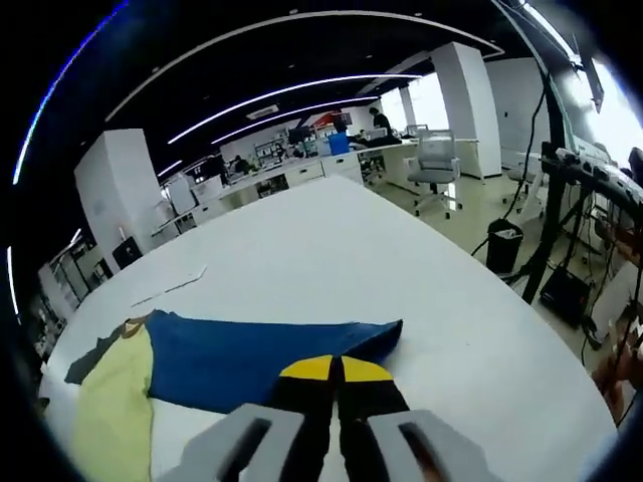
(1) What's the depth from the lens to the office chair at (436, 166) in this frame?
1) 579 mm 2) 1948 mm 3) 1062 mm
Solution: 2
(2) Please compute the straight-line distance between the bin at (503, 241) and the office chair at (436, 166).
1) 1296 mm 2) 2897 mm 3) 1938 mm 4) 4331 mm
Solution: 1
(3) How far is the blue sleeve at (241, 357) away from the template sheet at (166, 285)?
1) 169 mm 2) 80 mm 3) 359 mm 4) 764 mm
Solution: 3
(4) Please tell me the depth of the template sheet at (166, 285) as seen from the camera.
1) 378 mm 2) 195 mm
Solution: 1
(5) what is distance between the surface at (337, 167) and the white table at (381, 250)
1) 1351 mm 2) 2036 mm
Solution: 2
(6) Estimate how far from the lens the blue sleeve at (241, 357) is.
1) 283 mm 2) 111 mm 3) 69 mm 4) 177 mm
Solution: 4
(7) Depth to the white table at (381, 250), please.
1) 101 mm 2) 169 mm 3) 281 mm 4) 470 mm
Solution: 3
